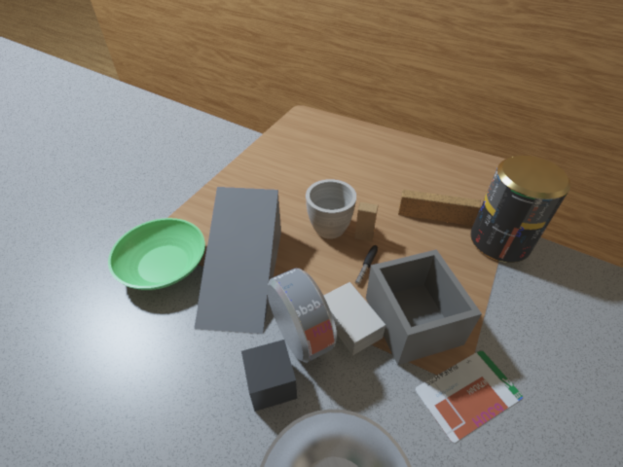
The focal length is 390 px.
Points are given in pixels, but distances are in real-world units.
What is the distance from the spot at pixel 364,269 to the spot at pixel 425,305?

8.0 centimetres

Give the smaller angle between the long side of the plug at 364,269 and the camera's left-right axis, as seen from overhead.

64°

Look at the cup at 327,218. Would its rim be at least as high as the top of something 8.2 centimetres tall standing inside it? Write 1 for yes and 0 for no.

0

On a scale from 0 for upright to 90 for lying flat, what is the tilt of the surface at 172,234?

51°

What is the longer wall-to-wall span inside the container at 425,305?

7.0 centimetres

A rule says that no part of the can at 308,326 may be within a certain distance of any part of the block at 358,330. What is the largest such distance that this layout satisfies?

1.5 centimetres

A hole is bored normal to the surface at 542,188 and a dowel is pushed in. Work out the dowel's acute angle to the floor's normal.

1°

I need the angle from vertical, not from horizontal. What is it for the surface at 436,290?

0°

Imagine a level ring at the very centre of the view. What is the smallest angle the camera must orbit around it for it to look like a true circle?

44°

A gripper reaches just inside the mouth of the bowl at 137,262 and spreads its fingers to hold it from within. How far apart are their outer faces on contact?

10.3 centimetres

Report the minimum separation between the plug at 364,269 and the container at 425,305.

1.7 centimetres

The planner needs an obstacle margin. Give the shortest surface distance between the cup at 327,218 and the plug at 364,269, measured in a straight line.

4.0 centimetres

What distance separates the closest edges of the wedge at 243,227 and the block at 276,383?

3.5 centimetres

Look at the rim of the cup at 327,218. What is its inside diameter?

5.3 centimetres

